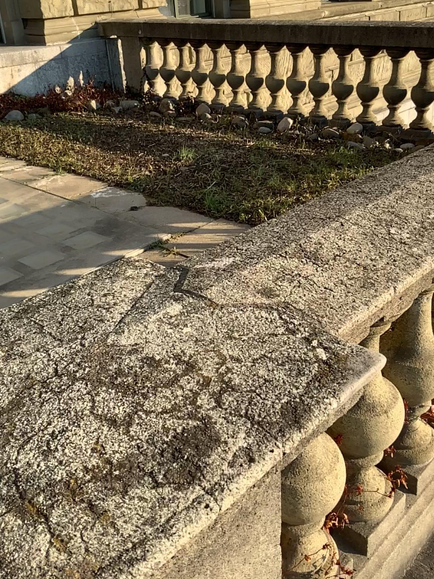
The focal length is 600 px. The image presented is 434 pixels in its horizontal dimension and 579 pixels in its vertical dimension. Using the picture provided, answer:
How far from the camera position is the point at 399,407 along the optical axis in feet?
5.10

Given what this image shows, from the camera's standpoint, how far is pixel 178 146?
4.68 metres

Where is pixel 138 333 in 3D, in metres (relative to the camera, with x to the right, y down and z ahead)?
(-0.11, 0.06, 0.82)

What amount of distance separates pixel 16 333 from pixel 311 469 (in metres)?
0.67

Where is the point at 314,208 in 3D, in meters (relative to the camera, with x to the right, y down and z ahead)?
(0.19, -0.16, 1.18)

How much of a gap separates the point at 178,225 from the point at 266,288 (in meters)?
2.26

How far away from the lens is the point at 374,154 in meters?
4.28

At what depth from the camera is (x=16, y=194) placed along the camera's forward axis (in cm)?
391

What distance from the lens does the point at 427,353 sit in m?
1.63

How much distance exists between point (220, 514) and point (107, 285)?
469 mm

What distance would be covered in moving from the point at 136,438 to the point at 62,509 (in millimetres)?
107

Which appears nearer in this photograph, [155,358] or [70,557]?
[70,557]

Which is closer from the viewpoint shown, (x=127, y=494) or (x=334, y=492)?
(x=127, y=494)

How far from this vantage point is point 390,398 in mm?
1501

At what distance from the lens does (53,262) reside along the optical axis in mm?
2970

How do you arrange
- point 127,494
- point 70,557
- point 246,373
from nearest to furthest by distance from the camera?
point 70,557 → point 127,494 → point 246,373

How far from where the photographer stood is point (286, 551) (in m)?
1.30

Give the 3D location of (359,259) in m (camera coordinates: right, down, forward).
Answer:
(0.24, -0.05, 1.01)

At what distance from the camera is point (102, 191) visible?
3.89 m

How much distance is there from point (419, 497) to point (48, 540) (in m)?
1.41

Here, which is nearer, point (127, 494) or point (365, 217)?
point (127, 494)

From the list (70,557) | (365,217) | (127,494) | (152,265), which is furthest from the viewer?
(365,217)

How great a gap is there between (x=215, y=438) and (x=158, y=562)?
154mm
